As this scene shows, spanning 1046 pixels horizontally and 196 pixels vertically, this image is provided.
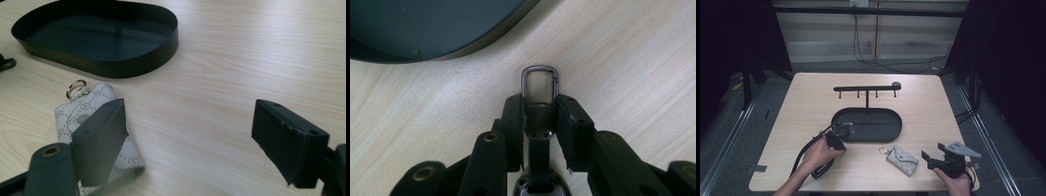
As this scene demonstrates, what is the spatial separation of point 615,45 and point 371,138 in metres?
0.161

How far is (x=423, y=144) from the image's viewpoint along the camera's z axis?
114 millimetres

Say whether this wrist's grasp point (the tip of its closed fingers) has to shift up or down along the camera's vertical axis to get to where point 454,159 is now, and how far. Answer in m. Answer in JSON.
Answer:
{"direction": "down", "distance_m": 0.033}

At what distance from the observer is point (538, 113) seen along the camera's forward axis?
0.087 m

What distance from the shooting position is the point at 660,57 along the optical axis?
0.103 metres

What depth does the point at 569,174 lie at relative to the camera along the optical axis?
119 millimetres

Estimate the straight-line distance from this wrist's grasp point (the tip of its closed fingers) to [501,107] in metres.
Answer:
0.023

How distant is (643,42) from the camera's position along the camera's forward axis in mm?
101

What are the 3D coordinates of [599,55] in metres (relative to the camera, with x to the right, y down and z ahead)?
(0.044, -0.024, 0.102)

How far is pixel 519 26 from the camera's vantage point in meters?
0.099

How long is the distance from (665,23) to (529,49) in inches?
3.06

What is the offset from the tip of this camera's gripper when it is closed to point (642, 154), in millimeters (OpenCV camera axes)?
(70, 30, 3)

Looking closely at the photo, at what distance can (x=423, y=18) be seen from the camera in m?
0.097

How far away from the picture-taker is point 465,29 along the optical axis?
0.325ft

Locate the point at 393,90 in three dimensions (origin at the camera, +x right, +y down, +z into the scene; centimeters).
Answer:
(-7.8, -0.5, 10.6)

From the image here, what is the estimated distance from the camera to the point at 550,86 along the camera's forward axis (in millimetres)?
102

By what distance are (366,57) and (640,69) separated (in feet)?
0.480

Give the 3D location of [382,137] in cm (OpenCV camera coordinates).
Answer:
(-9.0, 2.5, 11.3)

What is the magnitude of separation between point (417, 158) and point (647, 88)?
0.153 m

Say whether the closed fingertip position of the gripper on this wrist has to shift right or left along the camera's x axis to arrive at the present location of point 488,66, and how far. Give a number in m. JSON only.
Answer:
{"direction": "left", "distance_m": 0.030}

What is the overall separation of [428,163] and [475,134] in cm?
5.2

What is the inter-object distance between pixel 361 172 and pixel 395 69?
0.076m

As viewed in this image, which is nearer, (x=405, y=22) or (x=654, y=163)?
(x=405, y=22)
